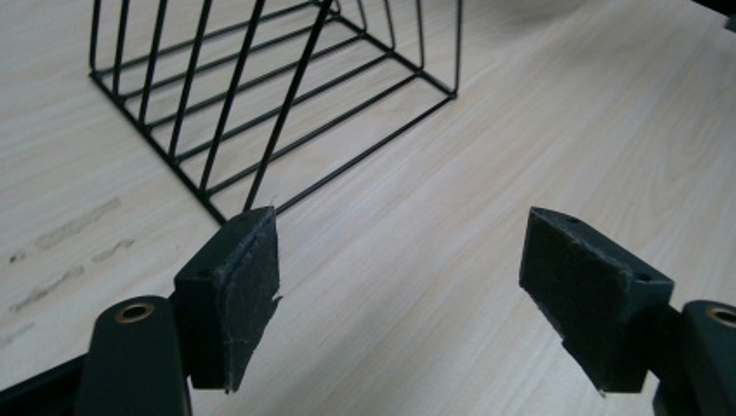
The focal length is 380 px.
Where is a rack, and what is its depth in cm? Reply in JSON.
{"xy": [323, 63], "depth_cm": 29.0}
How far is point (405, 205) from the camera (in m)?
0.222
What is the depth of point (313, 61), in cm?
28.9
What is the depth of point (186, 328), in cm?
6.7
